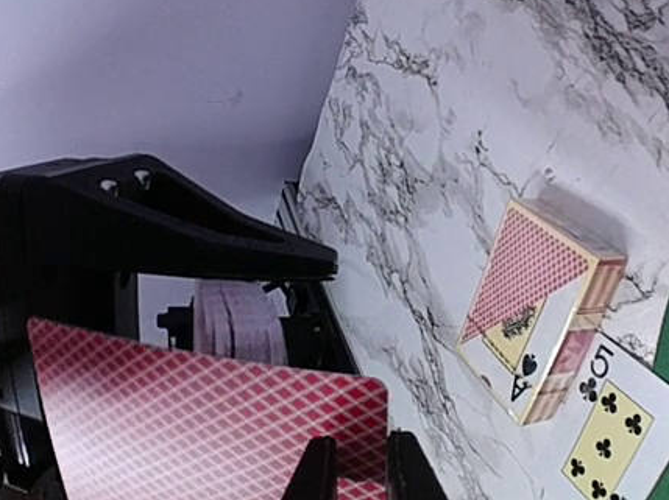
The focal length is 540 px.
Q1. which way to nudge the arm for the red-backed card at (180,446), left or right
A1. left

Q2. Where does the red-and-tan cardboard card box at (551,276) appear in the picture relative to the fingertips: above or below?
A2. Above

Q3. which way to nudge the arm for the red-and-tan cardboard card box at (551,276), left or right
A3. right

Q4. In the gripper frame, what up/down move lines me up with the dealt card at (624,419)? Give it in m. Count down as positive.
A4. 0.09

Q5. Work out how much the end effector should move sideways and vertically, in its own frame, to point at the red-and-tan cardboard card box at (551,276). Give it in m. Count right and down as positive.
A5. 0.08, 0.05

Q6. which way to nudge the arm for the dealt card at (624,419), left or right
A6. right

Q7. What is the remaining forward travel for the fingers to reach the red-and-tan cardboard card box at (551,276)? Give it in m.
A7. 0.12

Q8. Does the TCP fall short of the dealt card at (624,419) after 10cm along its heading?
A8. No

